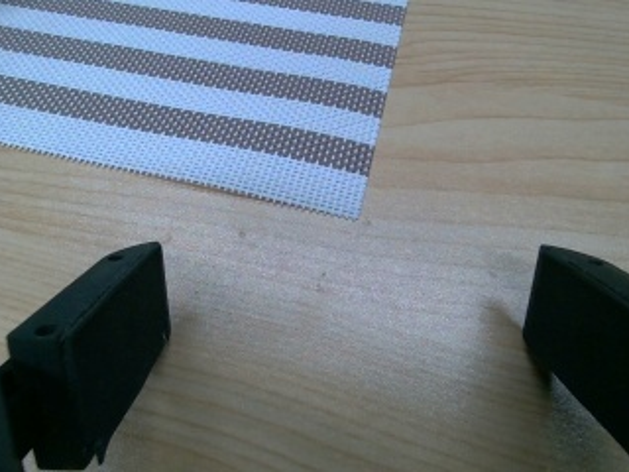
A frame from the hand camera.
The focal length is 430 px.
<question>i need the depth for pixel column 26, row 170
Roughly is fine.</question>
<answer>12 cm</answer>
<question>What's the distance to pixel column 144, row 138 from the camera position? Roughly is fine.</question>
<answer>13 cm</answer>
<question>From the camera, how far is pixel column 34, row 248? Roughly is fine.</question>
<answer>11 cm</answer>
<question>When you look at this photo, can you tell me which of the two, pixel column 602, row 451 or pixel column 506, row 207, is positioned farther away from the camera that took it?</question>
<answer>Pixel column 506, row 207</answer>
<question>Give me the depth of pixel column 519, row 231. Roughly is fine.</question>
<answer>12 cm</answer>
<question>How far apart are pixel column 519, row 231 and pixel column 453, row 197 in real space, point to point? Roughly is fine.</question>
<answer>2 cm</answer>
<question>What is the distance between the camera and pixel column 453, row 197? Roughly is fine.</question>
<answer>12 cm</answer>
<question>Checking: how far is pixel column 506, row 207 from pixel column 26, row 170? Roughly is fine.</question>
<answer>14 cm</answer>
